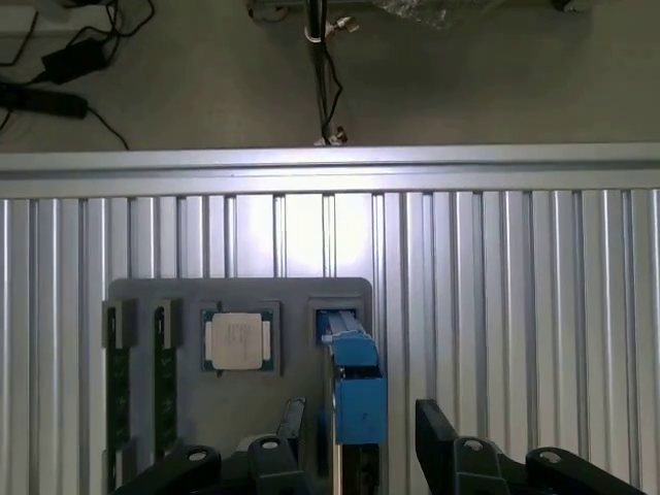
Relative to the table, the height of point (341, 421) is 6.3 inches.
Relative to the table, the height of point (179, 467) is 9.2 inches.
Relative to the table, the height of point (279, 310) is 0.7 inches.
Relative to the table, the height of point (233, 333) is 0.9 inches.
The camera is 12.7 inches above the table.
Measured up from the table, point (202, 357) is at 0.7 inches.
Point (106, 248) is 0.0 inches above the table.
